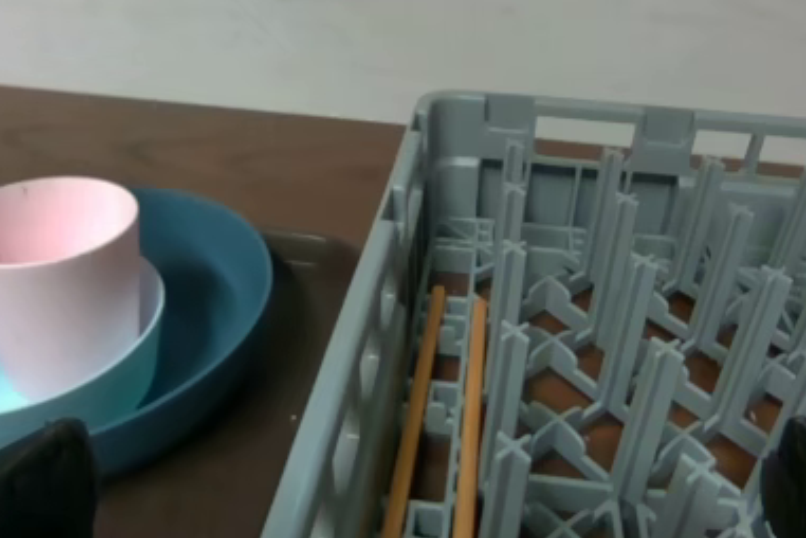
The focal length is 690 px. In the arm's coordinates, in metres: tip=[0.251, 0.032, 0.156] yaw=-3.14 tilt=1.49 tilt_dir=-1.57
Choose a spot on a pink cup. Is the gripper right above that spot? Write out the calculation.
Pink cup: at (39, 240)
Where the gripper would land: below the picture
Error right in the picture ≈ -0.174 m
Error up in the picture ≈ 0.199 m
Picture right, in the arm's axes = (cos(yaw), sin(yaw)) = (cos(-3.14), sin(-3.14)) = (-1.000, -0.002)
Picture up, in the arm's axes = (-sin(yaw), cos(yaw)) = (0.002, -1.000)
Move = error right × picture right + error up × picture up = -0.174 × (-1.000, -0.002) + 0.199 × (0.002, -1.000) = (0.174, -0.199) m
Goal = tip + move = (0.251, 0.032) + (0.174, -0.199) = (0.425, -0.167) m
Length of the move = √(0.174² + (-0.199)²) = 0.264 m
Lined up (within 0.02 m)? 0.264 ≥ 0.02, so no
